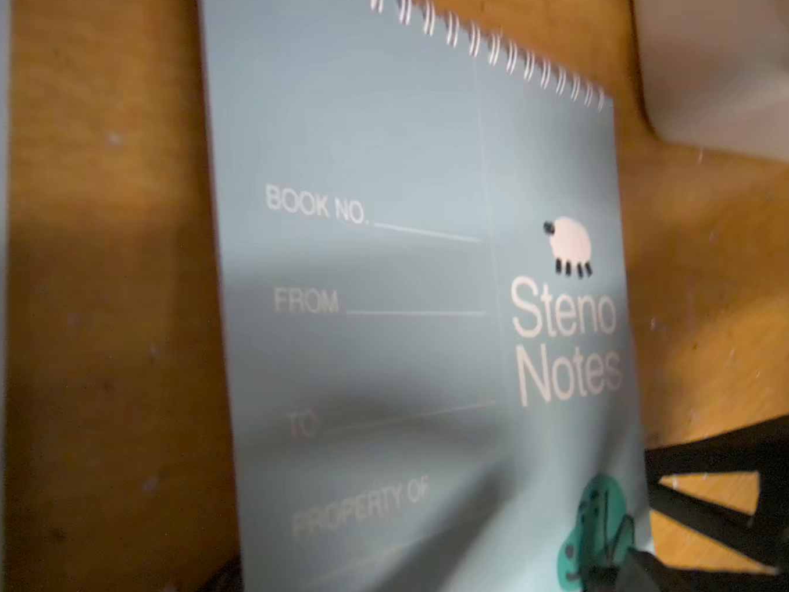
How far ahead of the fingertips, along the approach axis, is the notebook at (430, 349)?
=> 3.2 cm.
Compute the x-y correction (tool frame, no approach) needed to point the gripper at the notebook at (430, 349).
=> 0.0 cm to the right; 4.0 cm up.
